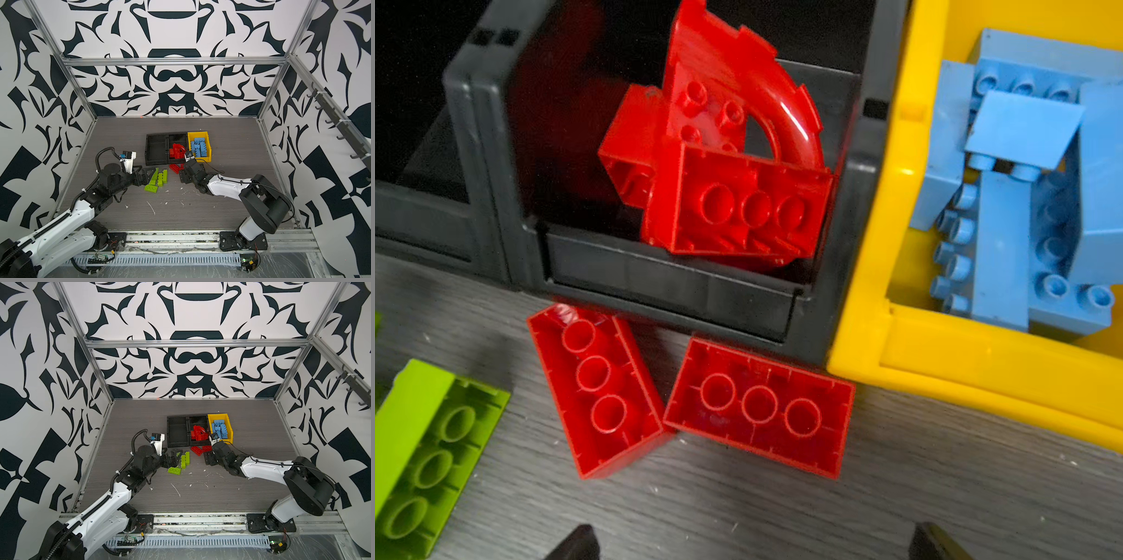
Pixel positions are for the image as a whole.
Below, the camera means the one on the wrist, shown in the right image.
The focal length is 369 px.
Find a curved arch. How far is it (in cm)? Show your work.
Pixel: (784, 113)
Opposite edges: (670, 42), (820, 121)
Apparent span = √((820 - 670)² + (121 - 42)²) = 170 px
True span ≈ 6.8 cm
Depth = focal length × true span / apparent span = 369 × 6.8 / 170 = 14.8 cm
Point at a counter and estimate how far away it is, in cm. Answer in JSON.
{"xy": [1053, 512], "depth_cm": 14.1}
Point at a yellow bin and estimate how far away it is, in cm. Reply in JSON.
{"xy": [996, 364], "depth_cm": 11.8}
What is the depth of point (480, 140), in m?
0.116
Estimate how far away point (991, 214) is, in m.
0.142
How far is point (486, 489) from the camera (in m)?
0.147
